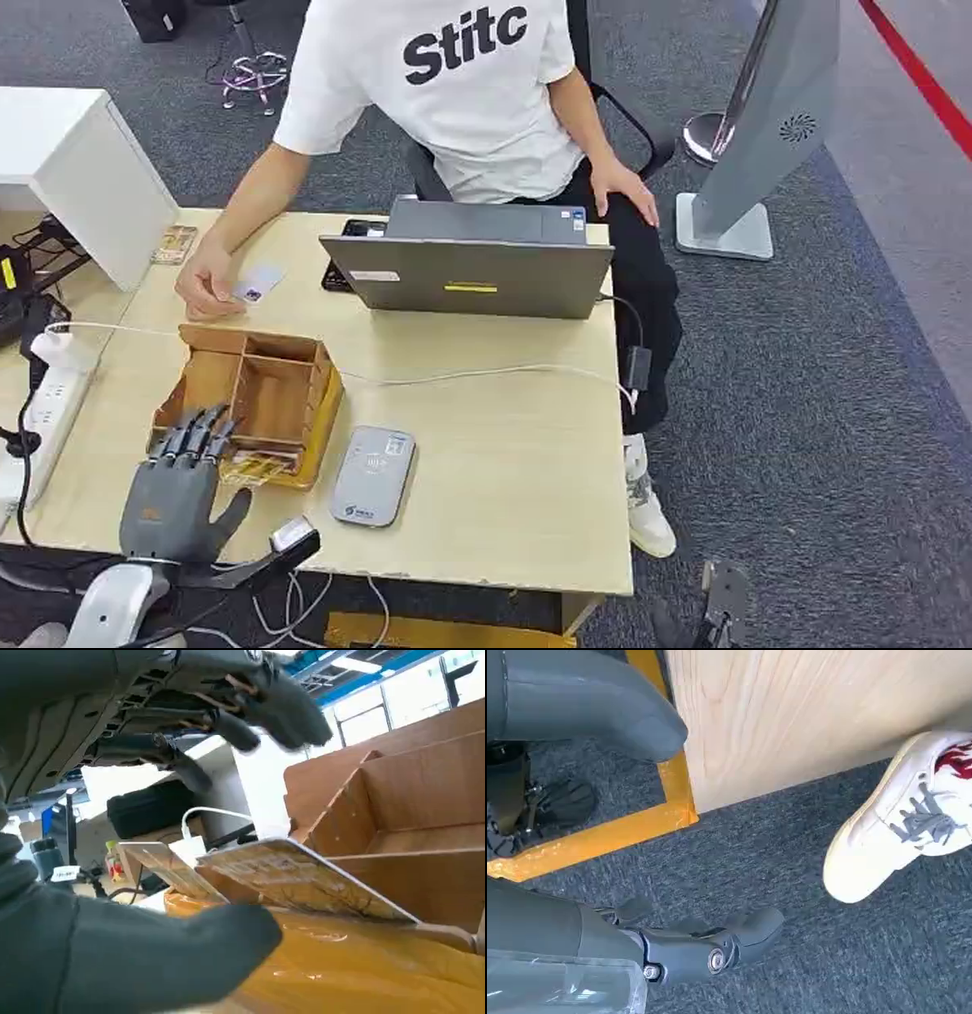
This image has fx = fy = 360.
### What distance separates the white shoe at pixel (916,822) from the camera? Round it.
47 cm

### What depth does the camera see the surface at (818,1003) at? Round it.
69 cm

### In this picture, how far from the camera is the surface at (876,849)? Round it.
49 cm

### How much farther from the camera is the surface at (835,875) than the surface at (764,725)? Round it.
16 cm

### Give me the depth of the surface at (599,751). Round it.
76 cm

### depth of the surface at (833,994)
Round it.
70 cm

